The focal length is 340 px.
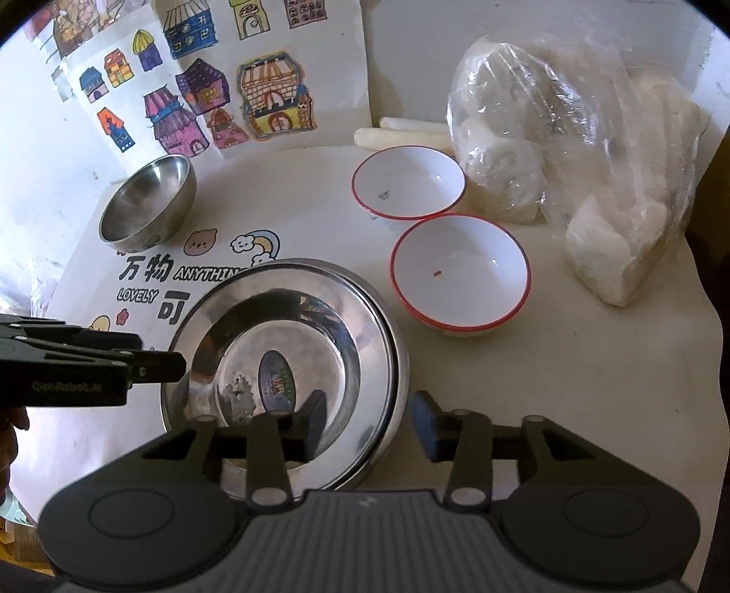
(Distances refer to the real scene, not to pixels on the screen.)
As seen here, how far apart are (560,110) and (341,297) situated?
191mm

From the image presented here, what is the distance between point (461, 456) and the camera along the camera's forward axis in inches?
2.75

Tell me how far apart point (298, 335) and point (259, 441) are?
0.528 feet

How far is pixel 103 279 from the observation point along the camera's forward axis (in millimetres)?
315

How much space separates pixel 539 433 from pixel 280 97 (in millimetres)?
366

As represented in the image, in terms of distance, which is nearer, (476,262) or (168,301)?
(476,262)

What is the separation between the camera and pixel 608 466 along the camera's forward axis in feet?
0.18

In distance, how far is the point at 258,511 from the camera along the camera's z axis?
0.164 feet

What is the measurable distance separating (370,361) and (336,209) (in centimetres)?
15.8

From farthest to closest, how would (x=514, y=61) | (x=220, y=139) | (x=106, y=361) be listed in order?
(x=220, y=139), (x=514, y=61), (x=106, y=361)

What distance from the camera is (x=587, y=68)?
0.436ft

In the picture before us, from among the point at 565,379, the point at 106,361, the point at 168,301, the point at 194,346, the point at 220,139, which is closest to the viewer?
the point at 106,361

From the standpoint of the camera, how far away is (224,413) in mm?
215

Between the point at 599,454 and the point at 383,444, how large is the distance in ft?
0.42

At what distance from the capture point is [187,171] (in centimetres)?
28.7

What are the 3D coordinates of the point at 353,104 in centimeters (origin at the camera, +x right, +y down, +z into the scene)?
(-1.6, -21.5, 29.4)

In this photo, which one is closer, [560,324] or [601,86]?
[601,86]

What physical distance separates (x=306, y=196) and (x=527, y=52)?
0.773 feet

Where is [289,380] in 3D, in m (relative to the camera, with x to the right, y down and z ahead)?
(-0.054, 0.044, 0.222)

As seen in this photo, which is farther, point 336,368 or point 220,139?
point 220,139

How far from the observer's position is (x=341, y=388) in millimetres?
212

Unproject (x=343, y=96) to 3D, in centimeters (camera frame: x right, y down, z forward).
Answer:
(-2.5, -22.0, 28.7)

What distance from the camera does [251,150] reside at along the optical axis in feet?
1.18
